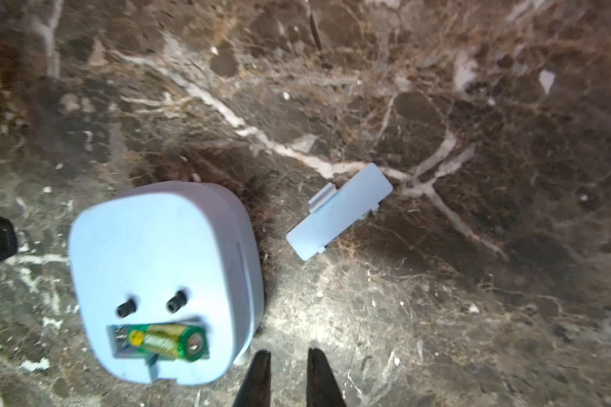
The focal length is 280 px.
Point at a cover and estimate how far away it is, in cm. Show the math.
Location: (339, 209)
Opposite edges: (290, 244), (382, 173)
Span in pixels = √((382 - 290)² + (244 - 173)²) = 116 px
Actual span ≈ 5.8 cm
Depth = focal length · actual span / span in pixels = 280 · 5.8 / 116 = 14.0 cm
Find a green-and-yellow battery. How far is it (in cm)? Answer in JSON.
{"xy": [162, 342], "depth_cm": 12.6}
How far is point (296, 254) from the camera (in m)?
0.152
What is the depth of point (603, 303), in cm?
11.8
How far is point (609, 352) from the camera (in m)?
0.120
